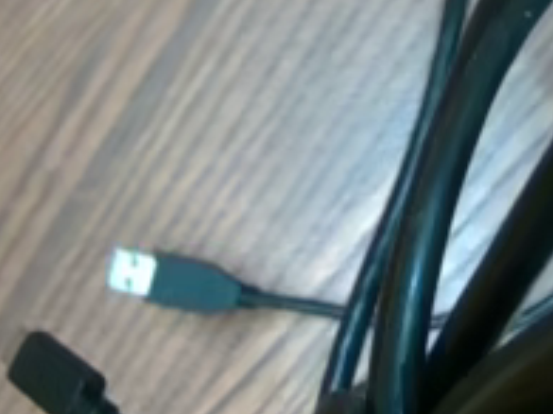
the point at 131,276 z-depth:
34.2 cm
depth reading for the point at 384,63:
33.3 cm
the point at 95,4 distance from viewpoint:
36.9 cm
lens-to-point at 120,49 distance:
36.2 cm
sensor-to-point at 60,262 distance:
35.5 cm
the point at 387,32 distance from lens:
33.4 cm
the point at 285,9 distance from lens:
34.6 cm
Euclidean the point at 120,49–the point at 387,32:
10.3 cm
